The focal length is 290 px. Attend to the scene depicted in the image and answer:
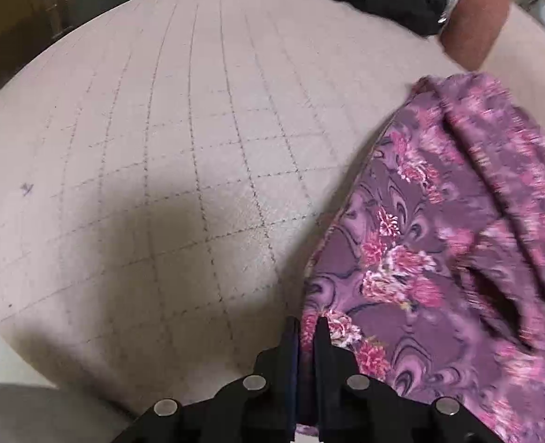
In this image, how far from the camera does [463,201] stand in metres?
0.187

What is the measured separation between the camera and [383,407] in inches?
2.24

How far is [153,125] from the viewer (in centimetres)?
16.4

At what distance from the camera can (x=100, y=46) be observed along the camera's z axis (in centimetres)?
22.1

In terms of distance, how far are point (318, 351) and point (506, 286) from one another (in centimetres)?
15.2

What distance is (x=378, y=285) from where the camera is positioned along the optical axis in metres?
0.135

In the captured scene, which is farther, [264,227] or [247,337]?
[264,227]

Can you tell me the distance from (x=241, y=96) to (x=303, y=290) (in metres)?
0.143

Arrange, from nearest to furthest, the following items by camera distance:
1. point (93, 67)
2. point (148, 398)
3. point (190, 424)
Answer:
point (190, 424)
point (148, 398)
point (93, 67)

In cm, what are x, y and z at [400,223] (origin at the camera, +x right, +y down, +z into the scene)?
(7.7, 0.0, 16.1)

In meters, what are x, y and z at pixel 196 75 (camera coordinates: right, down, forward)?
(-0.061, -0.116, 0.201)

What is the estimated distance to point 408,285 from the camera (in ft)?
0.468

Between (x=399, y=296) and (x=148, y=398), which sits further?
(x=399, y=296)

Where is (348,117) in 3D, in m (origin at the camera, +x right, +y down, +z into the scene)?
(0.056, -0.079, 0.203)

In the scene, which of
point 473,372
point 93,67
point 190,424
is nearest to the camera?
point 190,424

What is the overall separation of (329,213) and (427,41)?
507 mm

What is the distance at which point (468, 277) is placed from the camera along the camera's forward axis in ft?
0.501

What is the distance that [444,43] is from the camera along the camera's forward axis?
42.5 centimetres

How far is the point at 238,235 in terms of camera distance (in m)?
0.134

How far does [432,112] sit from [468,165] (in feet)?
0.194

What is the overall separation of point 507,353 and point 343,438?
0.161 m

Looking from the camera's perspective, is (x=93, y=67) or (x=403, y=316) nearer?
(x=403, y=316)
